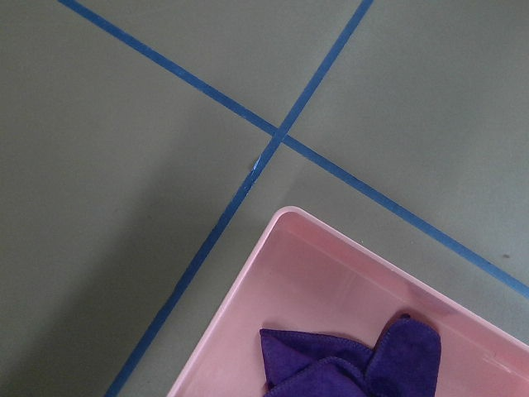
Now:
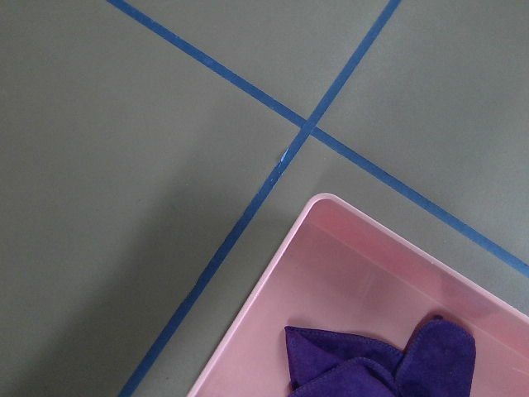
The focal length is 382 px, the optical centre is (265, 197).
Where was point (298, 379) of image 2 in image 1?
[273, 379]
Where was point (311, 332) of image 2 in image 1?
[285, 333]
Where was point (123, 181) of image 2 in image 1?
[99, 193]
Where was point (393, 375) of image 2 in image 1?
[363, 372]
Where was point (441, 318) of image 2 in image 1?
[408, 316]
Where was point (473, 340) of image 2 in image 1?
[438, 336]
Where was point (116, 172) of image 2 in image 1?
[92, 184]
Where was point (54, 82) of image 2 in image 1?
[27, 96]
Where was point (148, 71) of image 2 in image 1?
[121, 83]
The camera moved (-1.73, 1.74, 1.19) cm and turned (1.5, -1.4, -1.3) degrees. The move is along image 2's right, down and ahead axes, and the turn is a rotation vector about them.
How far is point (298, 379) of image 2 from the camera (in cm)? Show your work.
Same point in image 1: (273, 379)
Lens distortion: small
Without the rotation = (273, 379) rotated by (-1.5, 1.4, 1.3) degrees = (278, 392)
Shift in x = 278 − 298 = -20 px
Pixels from centre = 278 − 265 = 13 px
Depth = (focal length × move right − pixels from centre × move ahead) ÷ shift = (382 × (-1.73) − 13 × 1.19) ÷ (-20) = (-660.86 − 15.47) ÷ (-20) = -676.33 ÷ (-20) = 33.8 cm
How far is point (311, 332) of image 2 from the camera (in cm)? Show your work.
Same point in image 1: (285, 333)
Lens distortion: small
Without the rotation = (285, 333) rotated by (-1.5, 1.4, 1.3) degrees = (291, 345)
Shift in x = 291 − 311 = -20 px
Pixels from centre = 291 − 265 = 26 px
Depth = (focal length × move right − pixels from centre × move ahead) ÷ shift = (382 × (-1.73) − 26 × 1.19) ÷ (-20) = (-660.86 − 30.94) ÷ (-20) = -691.8 ÷ (-20) = 34.6 cm
